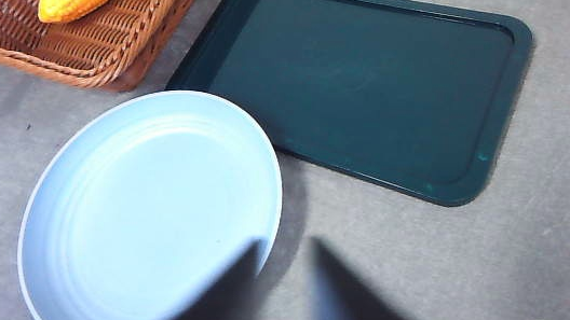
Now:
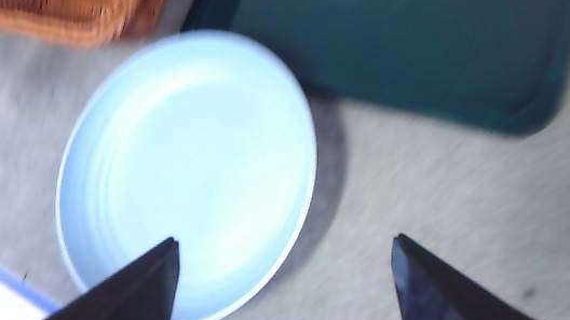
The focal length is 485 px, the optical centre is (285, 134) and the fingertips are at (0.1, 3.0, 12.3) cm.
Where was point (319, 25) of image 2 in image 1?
[290, 96]
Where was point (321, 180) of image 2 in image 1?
[282, 230]
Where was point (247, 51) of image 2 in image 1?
[227, 109]
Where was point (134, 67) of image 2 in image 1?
[118, 114]
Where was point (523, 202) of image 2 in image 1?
[452, 260]
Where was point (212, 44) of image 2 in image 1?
[195, 100]
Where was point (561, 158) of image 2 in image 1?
[484, 227]
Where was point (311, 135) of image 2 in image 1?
[278, 187]
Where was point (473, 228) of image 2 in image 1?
[409, 282]
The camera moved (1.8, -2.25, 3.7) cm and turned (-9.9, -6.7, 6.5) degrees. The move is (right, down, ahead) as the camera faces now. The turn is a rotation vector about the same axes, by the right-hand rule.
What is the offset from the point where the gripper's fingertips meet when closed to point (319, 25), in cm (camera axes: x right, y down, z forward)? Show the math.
In image 1: (290, 96)
Lens distortion: small
Without the rotation = (290, 96) rotated by (9.9, 6.7, -6.5) degrees = (339, 5)
Shift in x = 339 - 319 = 20 px
Pixels from centre = 339 - 285 = 54 px
Depth = (focal length * move right - pixels from centre * move ahead) / shift = (485 * 1.8 - 54 * 3.7) / 20 = (873 - 199.8) / 20 = 673.2 / 20 = 33.7 cm
Right of the camera = (x - centre x) * depth / focal length = (319 - 285) * 33.7 / 485 = 2.4 cm
Down from the camera = (y - centre y) * depth / focal length = (25 - 134) * 33.7 / 485 = -7.6 cm
Offset = (right, down, depth) - fingertips = (2.4, -7.6, 33.7) - (0.1, 3.0, 12.3) = (2.3, -10.6, 21.4) cm
Between the fingers? no
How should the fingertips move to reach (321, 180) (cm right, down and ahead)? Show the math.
In image 1: (282, 230)
Lens distortion: small
Without the rotation = (282, 230) rotated by (9.9, 6.7, -6.5) degrees = (345, 142)
Shift in y = 142 - 180 = -38 px
Pixels from centre = 142 - 134 = 8 px
Depth = (focal length * move down - pixels from centre * move ahead) / shift = (485 * (-2.25) - 8 * 3.7) / (-38) = (-1091.25 - 29.6) / (-38) = -1120.85 / (-38) = 29.5 cm
Right of the camera = (x - centre x) * depth / focal length = (321 - 285) * 29.5 / 485 = 2.2 cm
Down from the camera = (y - centre y) * depth / focal length = (180 - 134) * 29.5 / 485 = 2.8 cm
Offset = (right, down, depth) - fingertips = (2.2, 2.8, 29.5) - (0.1, 3.0, 12.3) = (2.1, -0.2, 17.2) cm
Between the fingers? no
